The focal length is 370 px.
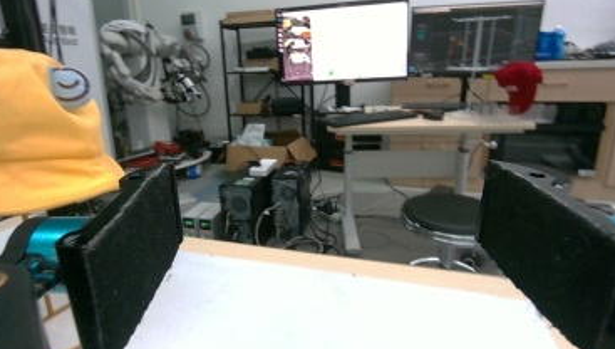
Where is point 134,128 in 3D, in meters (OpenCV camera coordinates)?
(-1.441, -0.385, 2.957)

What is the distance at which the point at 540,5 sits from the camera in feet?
5.195

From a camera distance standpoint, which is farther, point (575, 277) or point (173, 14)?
point (173, 14)

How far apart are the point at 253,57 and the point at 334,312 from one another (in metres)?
3.150

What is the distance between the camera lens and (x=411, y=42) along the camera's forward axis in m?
1.764

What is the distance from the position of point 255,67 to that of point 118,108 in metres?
1.194

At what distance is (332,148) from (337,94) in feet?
3.017

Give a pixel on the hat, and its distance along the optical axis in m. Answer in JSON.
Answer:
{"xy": [10, 133], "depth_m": 0.270}

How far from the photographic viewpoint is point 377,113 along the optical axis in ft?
5.373

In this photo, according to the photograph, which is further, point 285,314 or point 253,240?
point 253,240

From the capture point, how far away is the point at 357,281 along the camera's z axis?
44.8cm

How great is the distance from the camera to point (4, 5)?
1114 mm

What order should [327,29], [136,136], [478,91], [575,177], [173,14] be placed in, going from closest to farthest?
[327,29] < [478,91] < [575,177] < [136,136] < [173,14]

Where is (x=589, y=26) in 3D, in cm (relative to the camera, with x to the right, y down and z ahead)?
(187.7, -99.3, 248.6)

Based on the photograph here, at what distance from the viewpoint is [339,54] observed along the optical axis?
1.732 m

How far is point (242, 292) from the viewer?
42.9 centimetres

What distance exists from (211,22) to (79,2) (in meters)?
1.381

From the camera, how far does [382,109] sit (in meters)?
1.769
